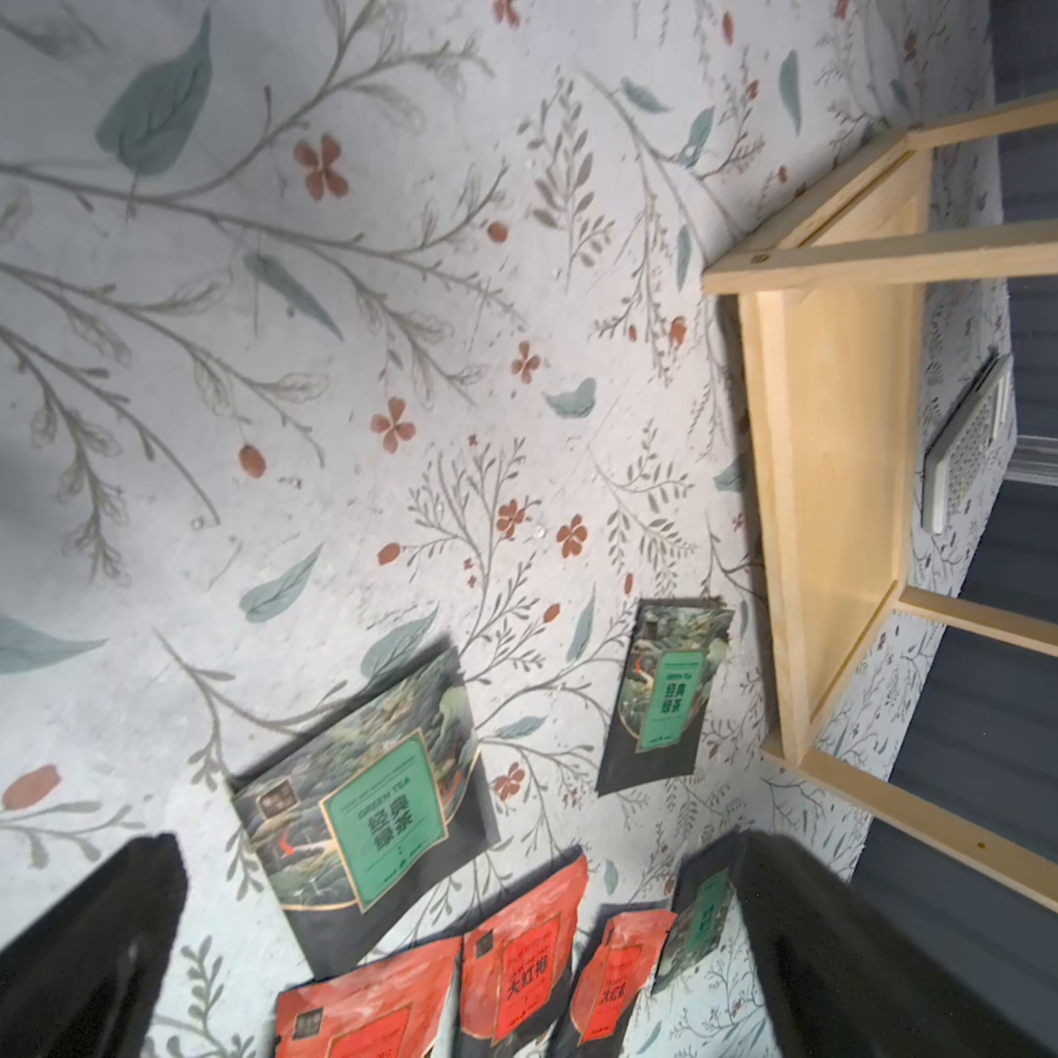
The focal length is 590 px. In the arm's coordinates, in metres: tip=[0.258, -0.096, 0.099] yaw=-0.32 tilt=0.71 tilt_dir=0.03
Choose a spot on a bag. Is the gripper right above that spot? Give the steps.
Bag: pixel (375, 1011)
Spot straight below the gripper: (248, 663)
Offset right in the image ≈ 0.034 m
Offset up in the image ≈ -0.136 m
Image right, in the arm's axes = (cos(yaw), sin(yaw)) = (cos(-0.32), sin(-0.32)) = (0.949, -0.315)
Image up, in the arm's axes = (-sin(yaw), cos(yaw)) = (0.315, 0.949)
Move = offset right · image right + offset up · image up = 0.034 · (0.949, -0.315) + (-0.136) · (0.315, 0.949) = (-0.011, -0.140) m
New position = tip + move = (0.258, -0.096) + (-0.011, -0.140) = (0.247, -0.236) m
Length of the move = √((-0.011)² + (-0.140)²) = 0.140 m
Lined up (within 0.02 m)? 0.140 ≥ 0.02, so no
